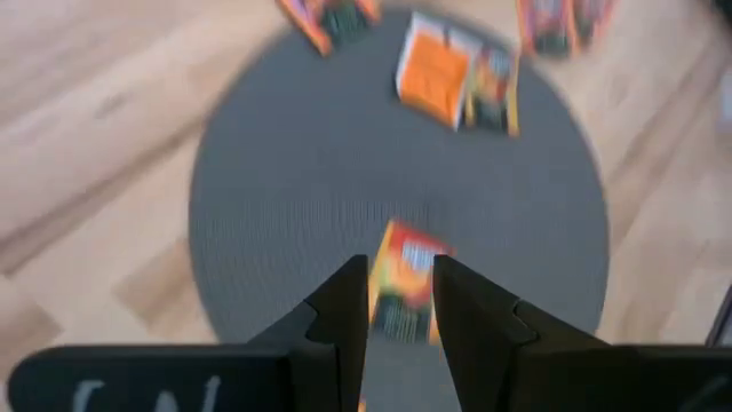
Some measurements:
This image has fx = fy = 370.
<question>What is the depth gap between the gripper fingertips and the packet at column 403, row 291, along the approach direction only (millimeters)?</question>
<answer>139mm.</answer>
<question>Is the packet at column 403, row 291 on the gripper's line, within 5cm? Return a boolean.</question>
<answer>False</answer>
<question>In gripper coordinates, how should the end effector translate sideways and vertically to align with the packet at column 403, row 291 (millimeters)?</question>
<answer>Right: 14mm, then down: 94mm.</answer>
